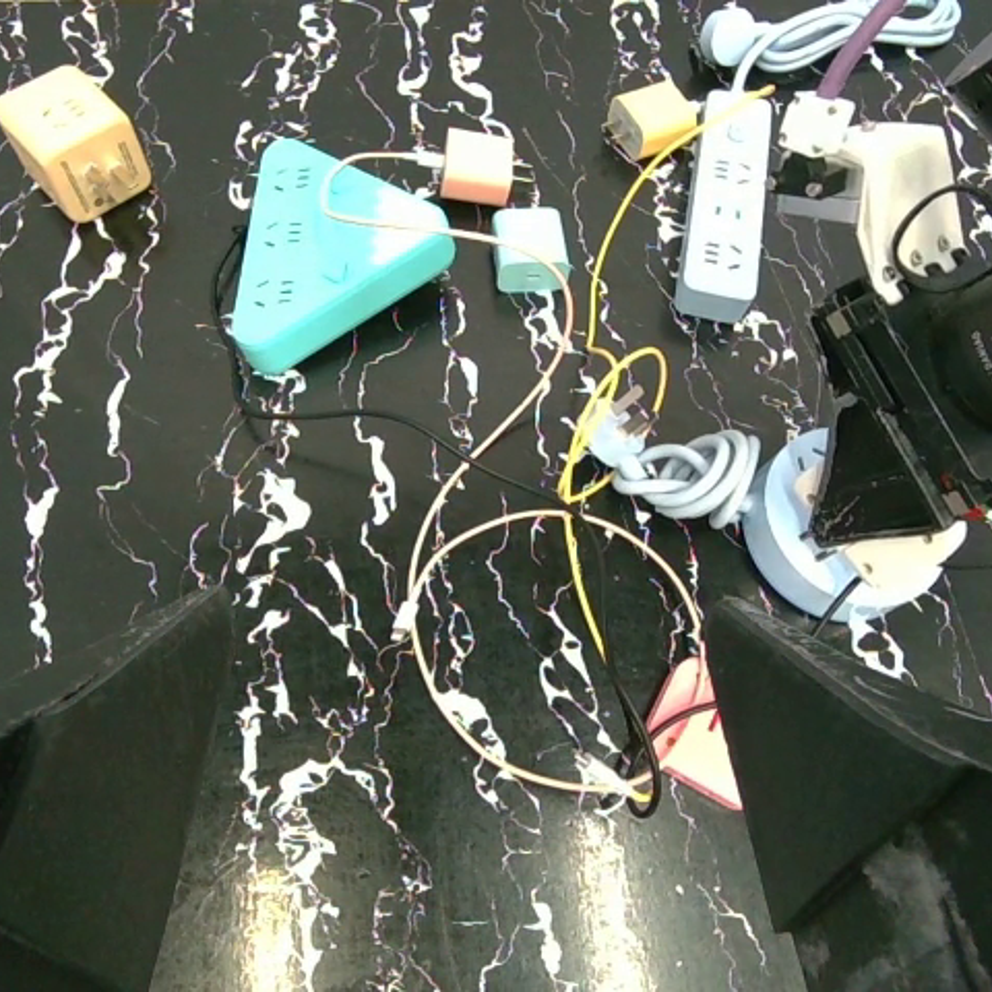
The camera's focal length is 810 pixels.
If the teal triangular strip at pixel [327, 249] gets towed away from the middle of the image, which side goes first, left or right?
Left

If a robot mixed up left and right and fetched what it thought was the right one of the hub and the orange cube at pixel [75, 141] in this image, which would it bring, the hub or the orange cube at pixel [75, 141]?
The orange cube

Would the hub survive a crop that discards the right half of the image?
No

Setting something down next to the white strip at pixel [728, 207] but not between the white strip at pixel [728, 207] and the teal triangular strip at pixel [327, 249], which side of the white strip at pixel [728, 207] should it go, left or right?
Right

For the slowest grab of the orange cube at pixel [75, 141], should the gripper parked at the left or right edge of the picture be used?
Right

